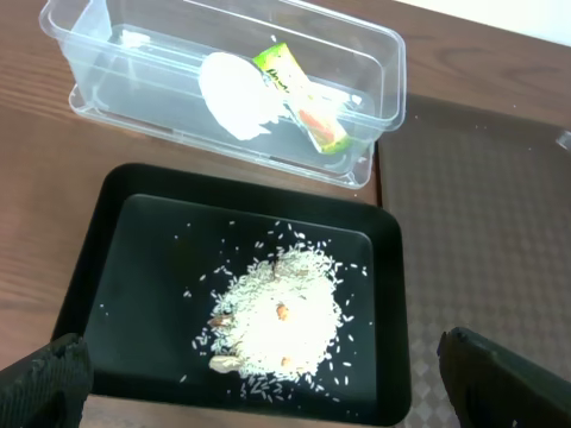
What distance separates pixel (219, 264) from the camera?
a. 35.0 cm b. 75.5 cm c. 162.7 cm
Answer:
a. 35.0 cm
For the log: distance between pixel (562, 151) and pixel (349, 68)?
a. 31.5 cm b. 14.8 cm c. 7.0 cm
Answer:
a. 31.5 cm
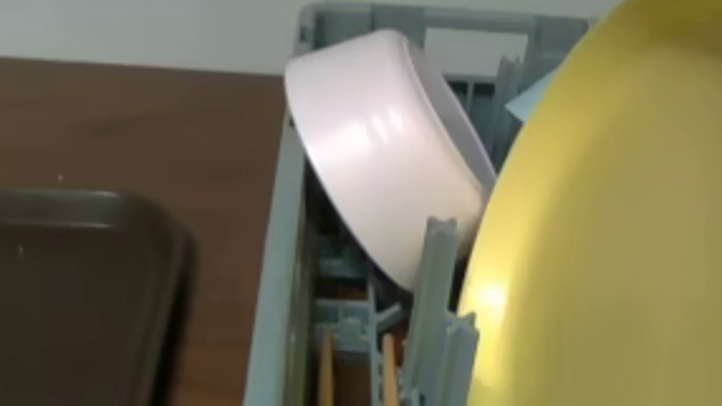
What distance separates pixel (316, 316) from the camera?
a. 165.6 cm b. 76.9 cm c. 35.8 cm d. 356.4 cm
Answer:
c. 35.8 cm
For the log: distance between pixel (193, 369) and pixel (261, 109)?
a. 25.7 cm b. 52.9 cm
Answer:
a. 25.7 cm
